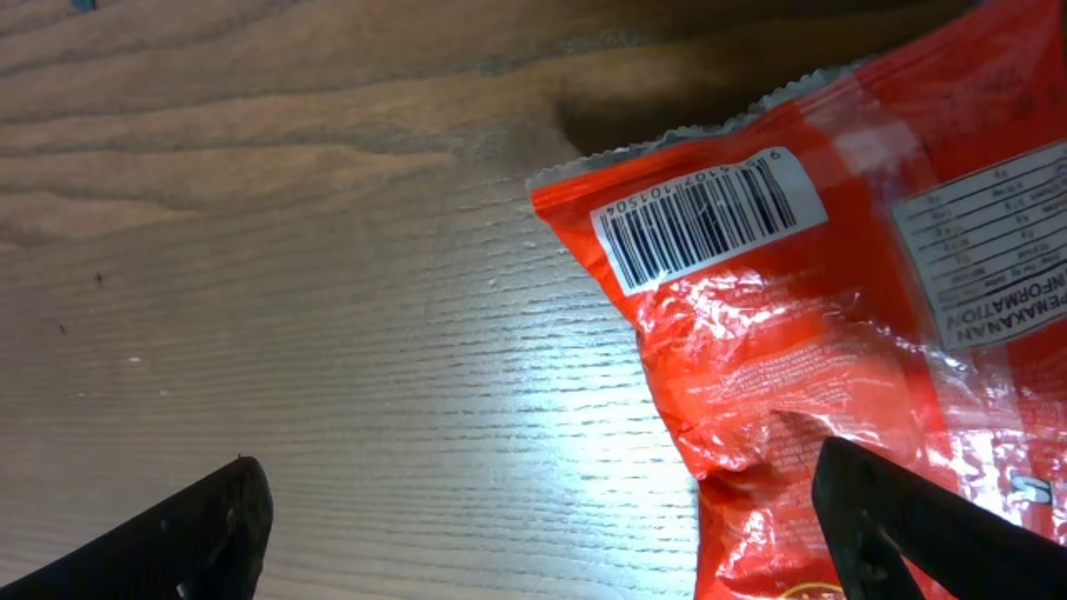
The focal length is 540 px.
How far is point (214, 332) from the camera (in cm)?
20.6
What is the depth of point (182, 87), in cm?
17.6
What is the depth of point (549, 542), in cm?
19.3
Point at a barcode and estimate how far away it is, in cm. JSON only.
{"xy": [721, 210], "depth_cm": 11.3}
